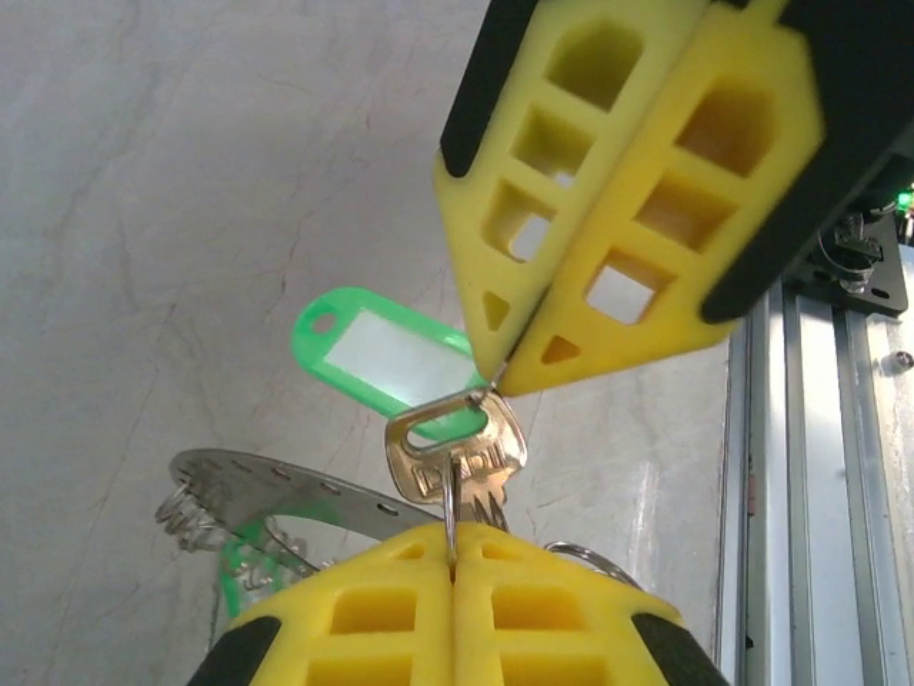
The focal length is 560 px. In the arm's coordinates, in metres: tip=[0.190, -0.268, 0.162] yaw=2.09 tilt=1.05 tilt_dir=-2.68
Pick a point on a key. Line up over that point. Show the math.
Key: pixel (490, 456)
Going straight down, the gripper lands at: (412, 647)
Gap right in the image ≈ 0.006 m
Gap up in the image ≈ 0.017 m
Image right, in the arm's axes = (cos(yaw), sin(yaw)) = (cos(2.09), sin(2.09)) = (-0.496, 0.868)
Image up, in the arm's axes = (-sin(yaw), cos(yaw)) = (-0.868, -0.496)
Move = gap right × image right + gap up × image up = 0.006 × (-0.496, 0.868) + 0.017 × (-0.868, -0.496) = (-0.018, -0.003) m
Target = tip + move = (0.190, -0.268) + (-0.018, -0.003) = (0.172, -0.271) m
Length of the move = √((-0.018)² + (-0.003)²) = 0.018 m
Lined up already (within 0.02 m)? 0.018 < 0.02, so yes
